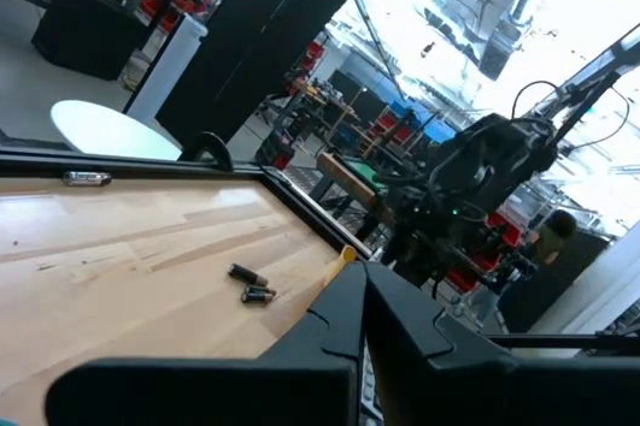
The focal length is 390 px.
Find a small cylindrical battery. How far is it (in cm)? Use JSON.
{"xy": [76, 178], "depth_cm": 39.5}
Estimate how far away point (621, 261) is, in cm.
357.1
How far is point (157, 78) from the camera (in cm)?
241.2
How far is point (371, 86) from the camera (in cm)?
447.7
